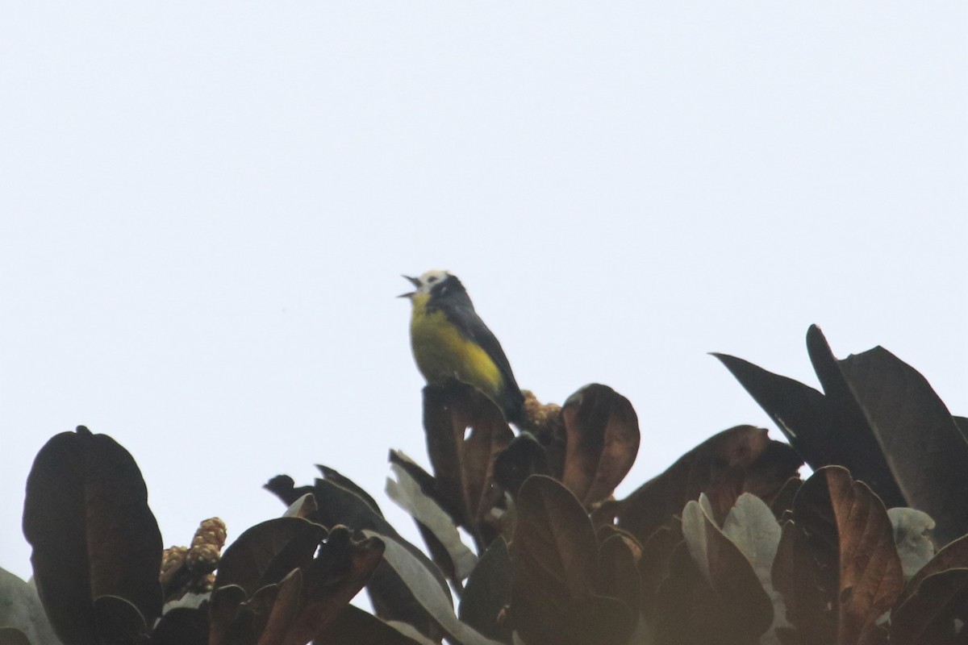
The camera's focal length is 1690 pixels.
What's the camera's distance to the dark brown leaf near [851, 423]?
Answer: ~92.6 centimeters
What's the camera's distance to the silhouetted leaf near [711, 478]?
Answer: ~92.2 centimeters
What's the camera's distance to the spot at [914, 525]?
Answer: ~89.5 centimeters
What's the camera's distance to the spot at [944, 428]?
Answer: ~92.2 centimeters
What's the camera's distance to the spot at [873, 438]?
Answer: ~92.6 centimeters
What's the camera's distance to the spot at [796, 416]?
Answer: ~93.1 centimeters
